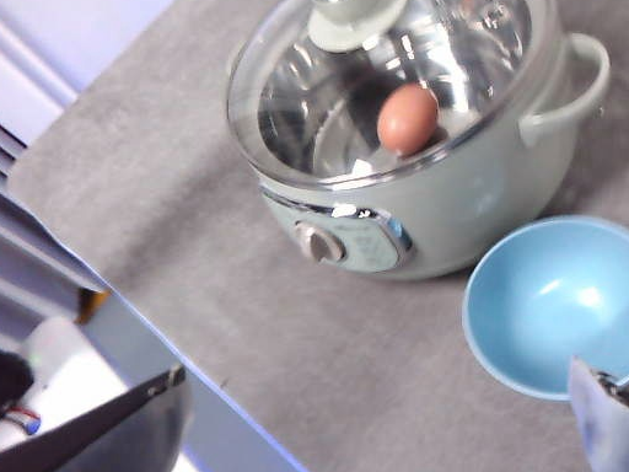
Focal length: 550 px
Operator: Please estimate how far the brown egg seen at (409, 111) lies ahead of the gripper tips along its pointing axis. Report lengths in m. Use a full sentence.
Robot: The forward distance from the fingertips along the gripper's pointing direction to the brown egg seen at (409, 111) is 0.319 meters.
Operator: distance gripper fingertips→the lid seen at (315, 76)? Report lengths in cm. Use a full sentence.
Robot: Right now, the lid seen at (315, 76) is 39.2 centimeters from the gripper tips.
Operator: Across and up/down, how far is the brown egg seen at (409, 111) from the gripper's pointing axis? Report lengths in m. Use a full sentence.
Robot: The sideways and vertical offset from the gripper's axis to the brown egg seen at (409, 111) is 0.019 meters to the right and 0.036 meters up.
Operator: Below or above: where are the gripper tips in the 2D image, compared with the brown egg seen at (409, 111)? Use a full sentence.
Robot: The gripper tips appear below the brown egg seen at (409, 111) in the 2D image.
